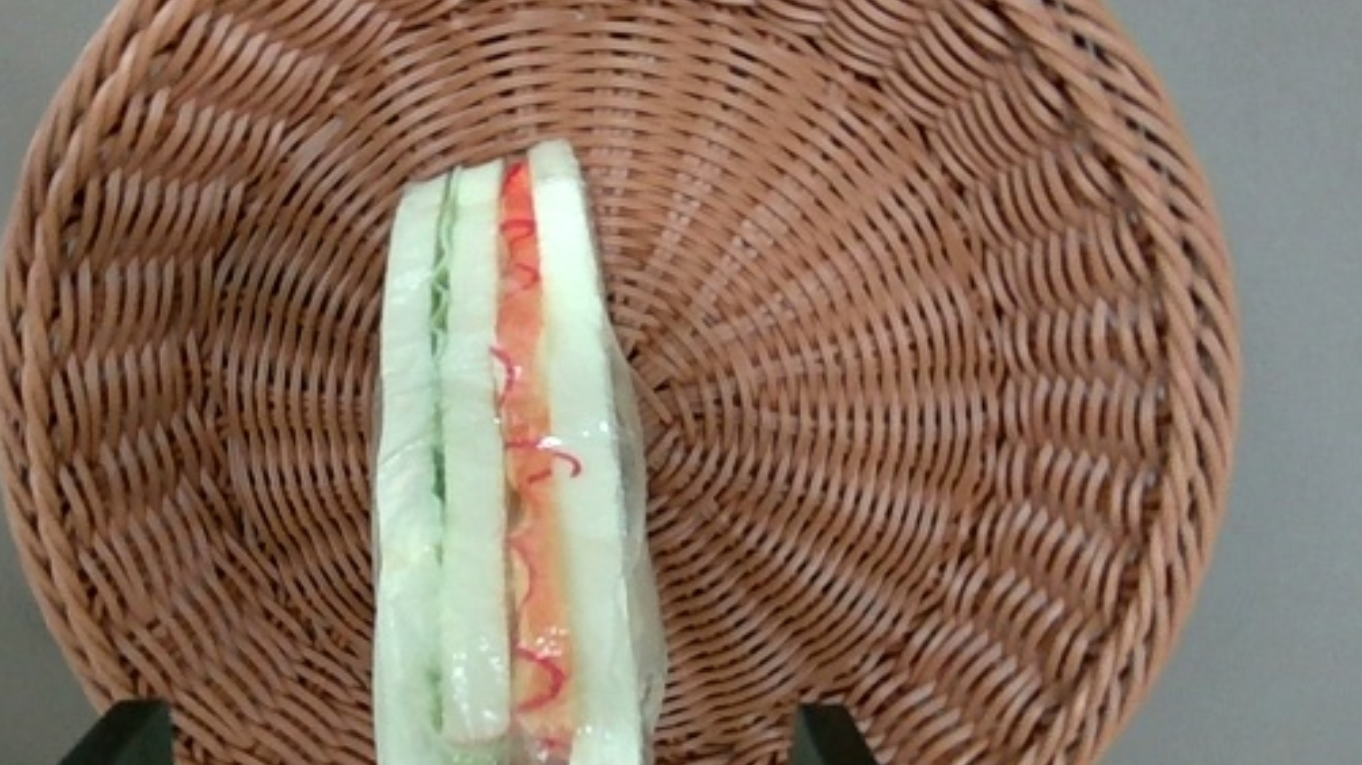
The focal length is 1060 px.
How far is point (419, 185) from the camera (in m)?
0.263
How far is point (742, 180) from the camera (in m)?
0.272
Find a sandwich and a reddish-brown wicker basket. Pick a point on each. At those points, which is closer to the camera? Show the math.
Sandwich: at (508, 505), depth ≈ 21.0 cm
Reddish-brown wicker basket: at (997, 210), depth ≈ 26.7 cm
Compare the depths: 21.0 < 26.7
Closer to the camera: sandwich
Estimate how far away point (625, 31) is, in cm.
26.8
